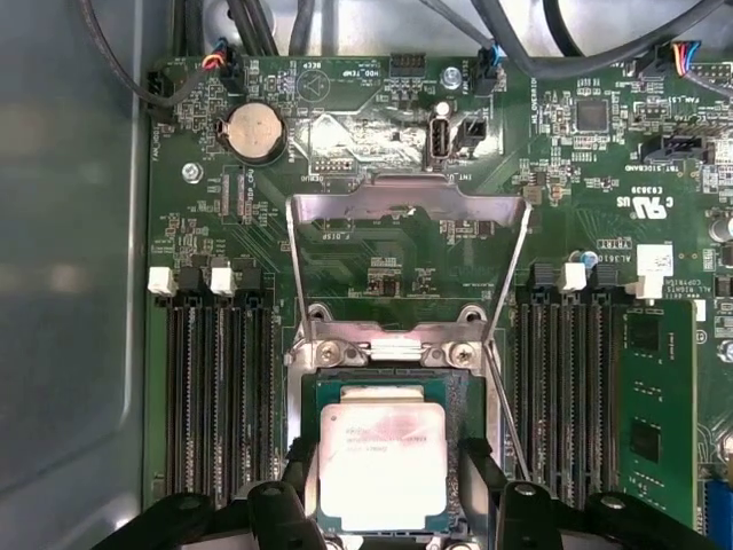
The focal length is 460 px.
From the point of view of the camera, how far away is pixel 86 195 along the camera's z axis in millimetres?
134

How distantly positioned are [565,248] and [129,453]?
0.560 ft

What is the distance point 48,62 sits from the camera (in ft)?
0.386

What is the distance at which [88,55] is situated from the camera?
13.4cm

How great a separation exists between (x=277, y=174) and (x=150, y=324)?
7.1cm

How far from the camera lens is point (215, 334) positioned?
0.162m

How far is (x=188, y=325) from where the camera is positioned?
161mm

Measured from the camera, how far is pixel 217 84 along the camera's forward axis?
167mm

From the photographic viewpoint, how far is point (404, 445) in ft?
0.507

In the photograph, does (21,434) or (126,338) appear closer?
(21,434)

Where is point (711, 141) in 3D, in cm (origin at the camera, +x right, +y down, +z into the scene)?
(12.7, -5.1, 16.4)

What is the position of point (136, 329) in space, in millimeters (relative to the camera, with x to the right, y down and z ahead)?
(-80, 17, 160)

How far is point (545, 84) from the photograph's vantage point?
166mm

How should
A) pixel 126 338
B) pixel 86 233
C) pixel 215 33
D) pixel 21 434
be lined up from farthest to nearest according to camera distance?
pixel 215 33 → pixel 126 338 → pixel 86 233 → pixel 21 434

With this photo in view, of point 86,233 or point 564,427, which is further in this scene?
point 564,427

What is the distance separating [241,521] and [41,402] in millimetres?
62

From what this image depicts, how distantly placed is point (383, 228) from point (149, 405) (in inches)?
4.14

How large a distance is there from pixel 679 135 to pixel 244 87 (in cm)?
15.4

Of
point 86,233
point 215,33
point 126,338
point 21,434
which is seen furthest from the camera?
point 215,33

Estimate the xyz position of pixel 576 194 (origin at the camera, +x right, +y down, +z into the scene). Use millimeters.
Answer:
(77, -31, 164)

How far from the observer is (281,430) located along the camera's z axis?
161 mm

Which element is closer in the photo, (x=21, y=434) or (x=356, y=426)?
(x=21, y=434)

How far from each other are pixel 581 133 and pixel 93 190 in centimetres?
16.7
